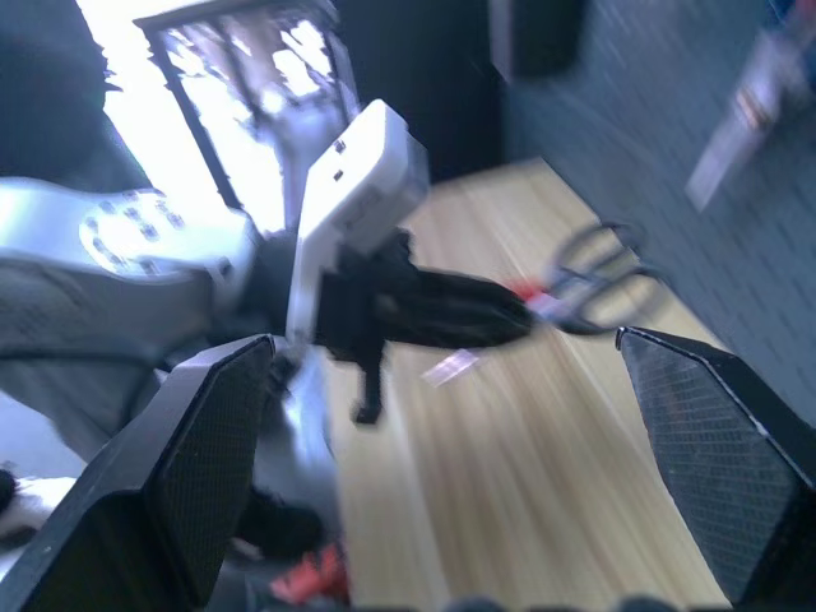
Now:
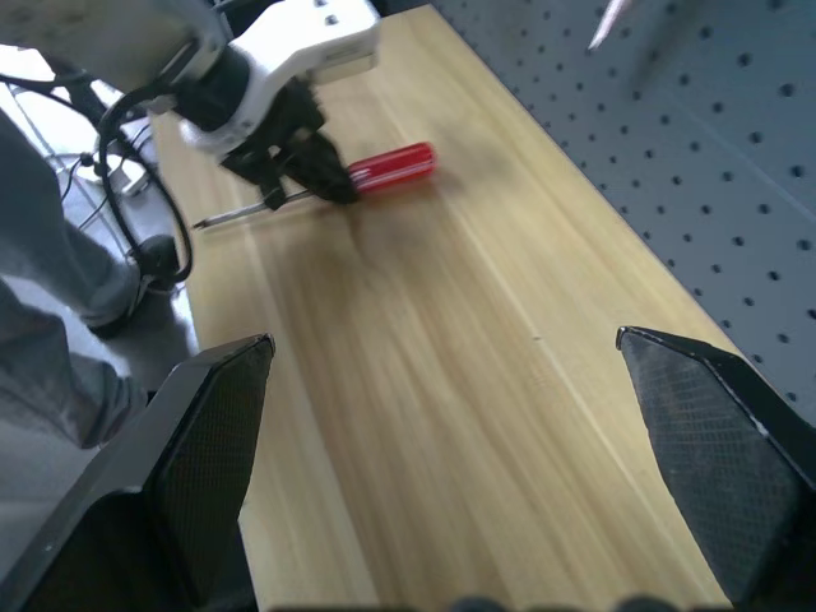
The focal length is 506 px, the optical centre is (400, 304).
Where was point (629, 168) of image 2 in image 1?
[735, 304]
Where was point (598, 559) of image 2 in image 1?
out of view
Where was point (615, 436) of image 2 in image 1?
hidden
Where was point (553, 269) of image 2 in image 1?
hidden
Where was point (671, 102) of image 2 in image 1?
[769, 246]
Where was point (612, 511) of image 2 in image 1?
out of view
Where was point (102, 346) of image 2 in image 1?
hidden
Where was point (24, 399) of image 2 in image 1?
hidden
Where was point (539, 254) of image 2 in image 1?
hidden
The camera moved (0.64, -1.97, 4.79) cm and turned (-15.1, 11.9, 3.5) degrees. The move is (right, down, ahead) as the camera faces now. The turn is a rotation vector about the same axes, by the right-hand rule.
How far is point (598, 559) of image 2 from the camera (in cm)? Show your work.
In image 1: out of view, so can't triangulate
Depth by eye ≈ 22.4 cm
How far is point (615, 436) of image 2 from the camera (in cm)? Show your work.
In image 1: hidden, so can't triangulate
Depth by eye ≈ 25.4 cm
